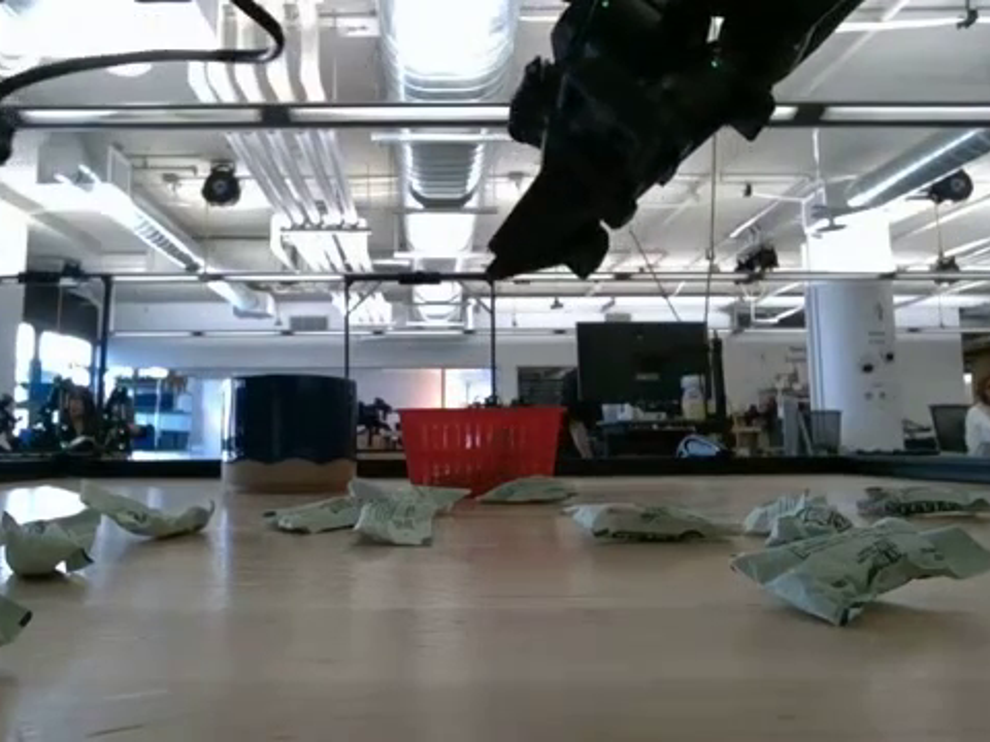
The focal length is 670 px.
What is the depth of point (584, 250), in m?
0.460
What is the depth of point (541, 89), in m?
0.437
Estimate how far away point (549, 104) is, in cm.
43.8
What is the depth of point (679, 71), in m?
0.439
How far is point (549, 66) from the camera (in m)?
0.424
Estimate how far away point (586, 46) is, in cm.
46.9
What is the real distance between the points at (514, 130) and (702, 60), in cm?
12.8
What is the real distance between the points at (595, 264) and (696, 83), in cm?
13.6
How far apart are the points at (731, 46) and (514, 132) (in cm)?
15.3
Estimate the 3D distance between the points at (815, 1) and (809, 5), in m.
0.004
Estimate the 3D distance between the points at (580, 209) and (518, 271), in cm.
6.4
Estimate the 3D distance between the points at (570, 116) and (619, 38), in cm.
7.2
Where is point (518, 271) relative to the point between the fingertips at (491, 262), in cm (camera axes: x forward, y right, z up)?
1.6, 1.9, -0.3
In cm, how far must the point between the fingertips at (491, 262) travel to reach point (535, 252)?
3.9
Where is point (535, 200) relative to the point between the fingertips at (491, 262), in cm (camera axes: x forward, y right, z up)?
-2.2, 2.4, 3.4
